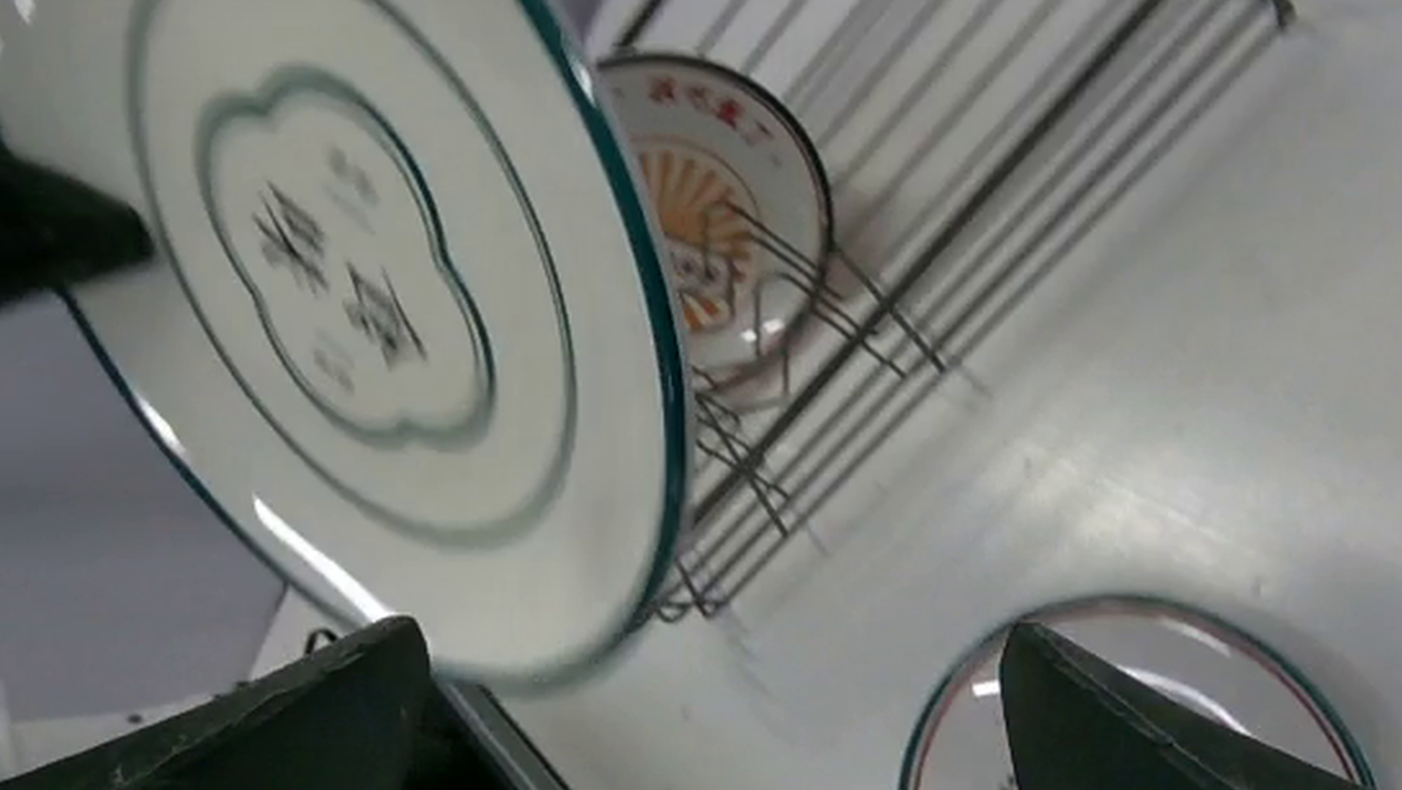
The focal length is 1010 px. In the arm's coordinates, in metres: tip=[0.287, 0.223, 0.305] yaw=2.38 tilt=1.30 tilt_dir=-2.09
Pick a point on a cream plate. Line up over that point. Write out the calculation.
Cream plate: at (397, 338)
Where the gripper would land: (1261, 773)
Offset right in the image: about -0.051 m
Offset up in the image: about 0.058 m
Image right, in the arm's axes = (cos(yaw), sin(yaw)) = (cos(2.38), sin(2.38)) = (-0.724, 0.690)
Image up, in the arm's axes = (-sin(yaw), cos(yaw)) = (-0.690, -0.724)
Move = offset right * image right + offset up * image up = -0.051 * (-0.724, 0.690) + 0.058 * (-0.690, -0.724) = (-0.003, -0.077) m
New position = tip + move = (0.287, 0.223) + (-0.003, -0.077) = (0.284, 0.146) m
Distance to move = sqrt((-0.003)^2 + (-0.077)^2) = 0.077 m
Lined up before the move (within 0.02 m)? 0.077 >= 0.02, so no
